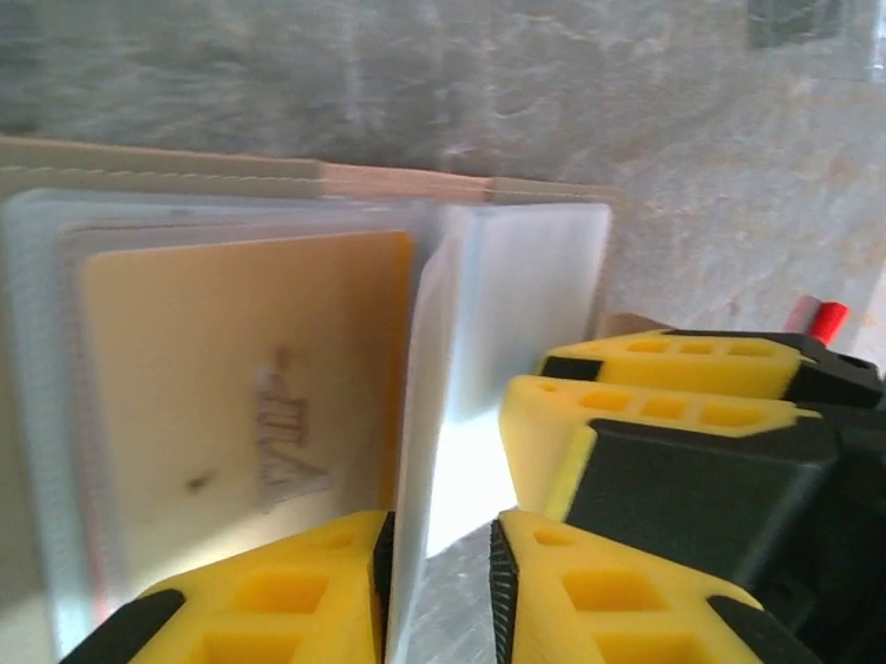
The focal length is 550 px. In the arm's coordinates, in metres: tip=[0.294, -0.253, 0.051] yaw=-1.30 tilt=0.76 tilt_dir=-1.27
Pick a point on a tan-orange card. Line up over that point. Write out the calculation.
Tan-orange card: at (236, 428)
Spot straight below the gripper: (345, 456)
Gap right in the picture ≈ -0.021 m
Gap up in the picture ≈ 0.017 m
Picture right, in the arm's axes = (cos(yaw), sin(yaw)) = (cos(-1.30), sin(-1.30)) = (0.267, -0.964)
Picture up, in the arm's axes = (-sin(yaw), cos(yaw)) = (0.964, 0.267)
Move = gap right · picture right + gap up · picture up = -0.021 · (0.267, -0.964) + 0.017 · (0.964, 0.267) = (0.011, 0.025) m
Goal = tip + move = (0.294, -0.253) + (0.011, 0.025) = (0.305, -0.228) m
Length of the move = √(0.011² + 0.025²) = 0.027 m
Lined up before the move (within 0.02 m)? 0.027 ≥ 0.02, so no
